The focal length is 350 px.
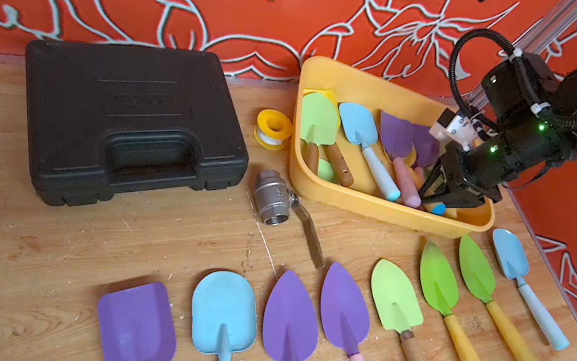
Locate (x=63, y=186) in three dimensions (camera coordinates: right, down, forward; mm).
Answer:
(-236, 7, 371)

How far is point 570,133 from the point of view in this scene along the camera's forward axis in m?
0.405

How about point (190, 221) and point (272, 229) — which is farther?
point (272, 229)

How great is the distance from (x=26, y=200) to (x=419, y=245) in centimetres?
54.1

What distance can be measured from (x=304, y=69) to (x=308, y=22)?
0.078 m

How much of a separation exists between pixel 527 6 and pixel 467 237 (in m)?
0.440

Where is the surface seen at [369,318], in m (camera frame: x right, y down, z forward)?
(0.114, 0.180, 0.465)

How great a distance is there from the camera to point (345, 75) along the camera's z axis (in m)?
0.601

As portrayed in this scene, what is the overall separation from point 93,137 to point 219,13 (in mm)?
260

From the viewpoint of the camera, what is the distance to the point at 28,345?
33.0 centimetres

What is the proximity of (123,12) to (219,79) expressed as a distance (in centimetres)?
15.1

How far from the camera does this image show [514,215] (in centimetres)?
68.6

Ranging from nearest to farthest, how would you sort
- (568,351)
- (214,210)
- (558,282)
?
(214,210), (568,351), (558,282)

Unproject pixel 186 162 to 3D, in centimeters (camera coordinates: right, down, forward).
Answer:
(-12.9, -2.0, 44.8)

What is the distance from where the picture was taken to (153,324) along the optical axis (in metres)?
0.357

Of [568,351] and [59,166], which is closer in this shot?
[59,166]

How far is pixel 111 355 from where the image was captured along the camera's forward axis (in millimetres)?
337

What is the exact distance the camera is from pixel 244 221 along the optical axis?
0.476 meters

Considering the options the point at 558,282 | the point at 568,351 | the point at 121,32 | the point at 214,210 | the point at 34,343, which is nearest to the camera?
the point at 34,343

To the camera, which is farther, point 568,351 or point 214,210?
point 568,351

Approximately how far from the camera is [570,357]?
0.545 metres

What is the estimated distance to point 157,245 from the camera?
1.381 ft

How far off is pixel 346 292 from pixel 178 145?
0.284 m
